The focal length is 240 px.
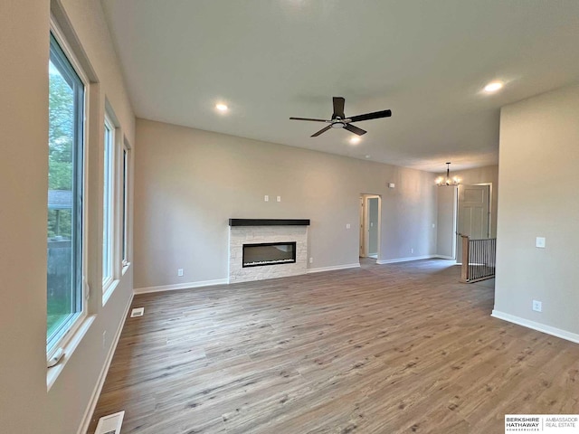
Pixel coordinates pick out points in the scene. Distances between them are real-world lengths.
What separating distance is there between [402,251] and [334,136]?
4880 mm

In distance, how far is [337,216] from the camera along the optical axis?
6.44m

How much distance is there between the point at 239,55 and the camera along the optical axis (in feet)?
8.07

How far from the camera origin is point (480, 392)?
1941 mm

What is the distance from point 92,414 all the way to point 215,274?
3146 mm

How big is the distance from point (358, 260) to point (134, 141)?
5954 millimetres

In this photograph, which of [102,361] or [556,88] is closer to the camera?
[102,361]

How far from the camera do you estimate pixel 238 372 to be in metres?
2.15

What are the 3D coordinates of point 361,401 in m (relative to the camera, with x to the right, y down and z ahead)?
(0.54, 1.39, 1.83)

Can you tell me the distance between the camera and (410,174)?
795cm

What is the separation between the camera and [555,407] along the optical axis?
1796 mm

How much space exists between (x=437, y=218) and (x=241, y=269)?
288 inches

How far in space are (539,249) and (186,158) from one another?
18.1ft

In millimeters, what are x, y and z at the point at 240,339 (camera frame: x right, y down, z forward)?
(-552, 1373, 2725)

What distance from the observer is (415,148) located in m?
5.61

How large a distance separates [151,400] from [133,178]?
3438 millimetres

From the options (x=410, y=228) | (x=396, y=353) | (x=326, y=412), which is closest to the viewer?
(x=326, y=412)

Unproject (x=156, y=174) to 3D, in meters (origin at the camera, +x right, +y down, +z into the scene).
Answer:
(-2.36, -0.77, 4.33)

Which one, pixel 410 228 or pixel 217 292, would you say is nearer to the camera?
pixel 217 292

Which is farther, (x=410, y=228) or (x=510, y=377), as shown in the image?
(x=410, y=228)

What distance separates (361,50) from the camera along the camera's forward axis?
2.33m

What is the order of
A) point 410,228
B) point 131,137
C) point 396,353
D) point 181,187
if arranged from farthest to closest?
point 410,228, point 181,187, point 131,137, point 396,353

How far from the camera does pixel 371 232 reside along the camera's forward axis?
8742 millimetres
